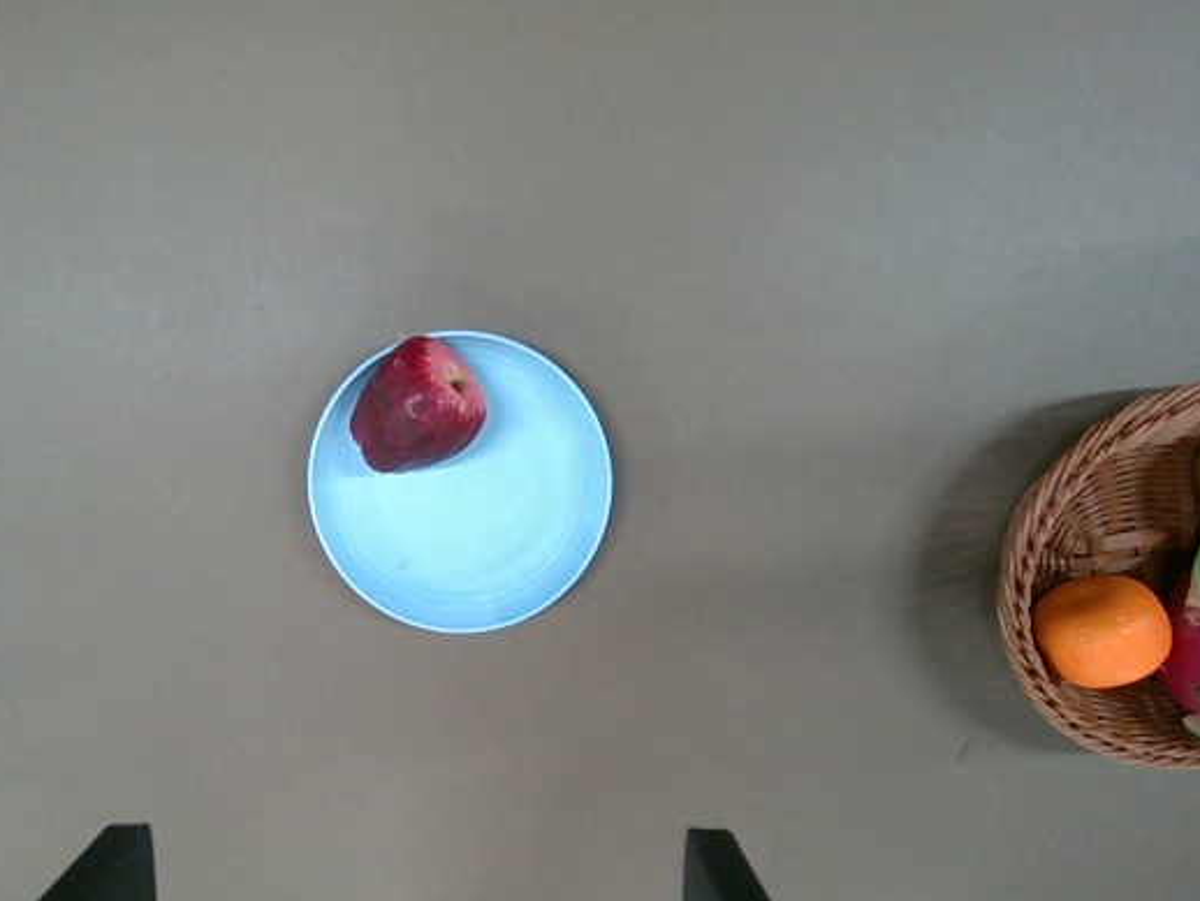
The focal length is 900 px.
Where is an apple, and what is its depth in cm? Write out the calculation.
Pixel: (425, 406)
Opposite edges: (366, 461), (464, 363)
Span in pixels = √((464 - 366)² + (461 - 363)²) = 139 px
True span ≈ 8.4 cm
Depth = focal length · true span / span in pixels = 900 · 8.4 / 139 = 54.4 cm
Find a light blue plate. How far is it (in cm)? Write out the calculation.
Pixel: (459, 545)
Opposite edges: (309, 481), (610, 481)
Span in pixels = 610 - 309 = 301 px
True span ≈ 19.8 cm
Depth = focal length · true span / span in pixels = 900 · 19.8 / 301 = 59.2 cm
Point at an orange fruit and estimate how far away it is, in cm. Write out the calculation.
Pixel: (1103, 635)
Opposite edges: (1101, 575), (1101, 686)
Span in pixels = 686 - 575 = 111 px
True span ≈ 6.9 cm
Depth = focal length · true span / span in pixels = 900 · 6.9 / 111 = 55.9 cm
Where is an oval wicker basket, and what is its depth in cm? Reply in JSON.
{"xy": [1120, 508], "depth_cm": 57.3}
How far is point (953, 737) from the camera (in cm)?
63.1
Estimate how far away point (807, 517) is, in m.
0.605
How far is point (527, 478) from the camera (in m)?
0.601
